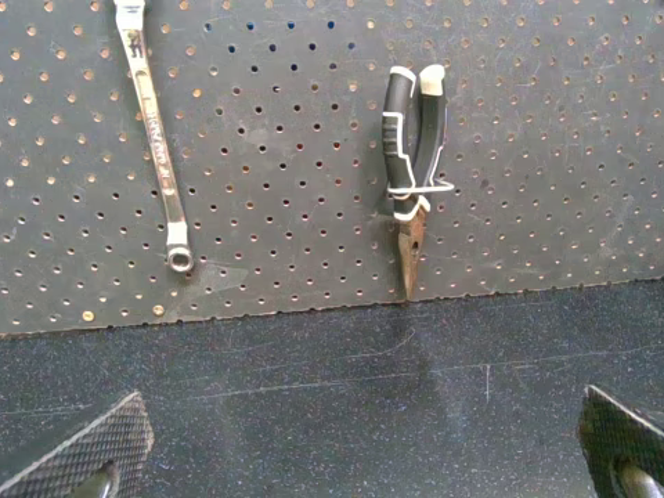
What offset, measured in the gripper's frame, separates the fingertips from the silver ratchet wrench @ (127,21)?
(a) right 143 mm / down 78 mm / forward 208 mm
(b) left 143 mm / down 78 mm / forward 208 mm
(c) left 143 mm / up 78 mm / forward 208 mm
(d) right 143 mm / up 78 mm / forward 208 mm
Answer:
(c) left 143 mm / up 78 mm / forward 208 mm
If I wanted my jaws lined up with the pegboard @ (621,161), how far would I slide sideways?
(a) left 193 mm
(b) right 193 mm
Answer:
(b) right 193 mm
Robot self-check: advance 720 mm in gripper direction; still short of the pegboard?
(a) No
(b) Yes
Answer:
(a) No
